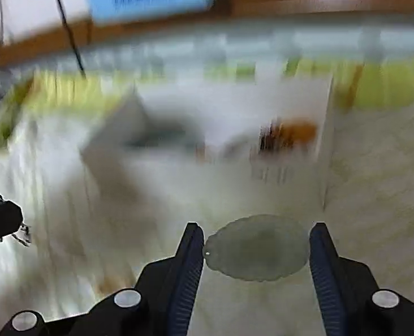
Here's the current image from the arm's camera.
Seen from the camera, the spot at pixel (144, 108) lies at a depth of 13.1 in.
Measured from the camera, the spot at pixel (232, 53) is 15.6 in away.
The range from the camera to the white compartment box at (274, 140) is 9.9 in.
